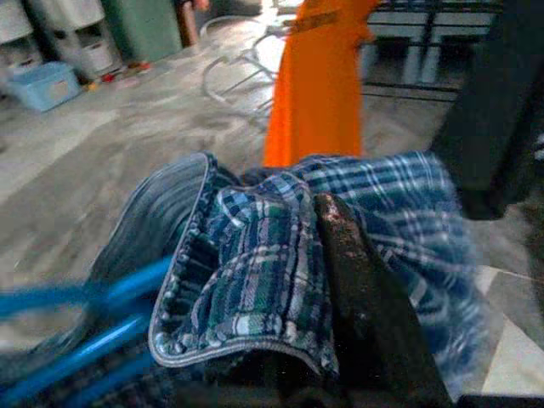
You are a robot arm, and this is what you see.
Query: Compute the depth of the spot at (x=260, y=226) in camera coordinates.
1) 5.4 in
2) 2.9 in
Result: 2
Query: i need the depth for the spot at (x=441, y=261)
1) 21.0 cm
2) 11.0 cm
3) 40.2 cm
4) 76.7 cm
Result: 2
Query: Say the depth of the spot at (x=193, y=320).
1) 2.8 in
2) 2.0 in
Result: 1
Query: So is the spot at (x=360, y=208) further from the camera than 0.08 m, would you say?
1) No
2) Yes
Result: 2
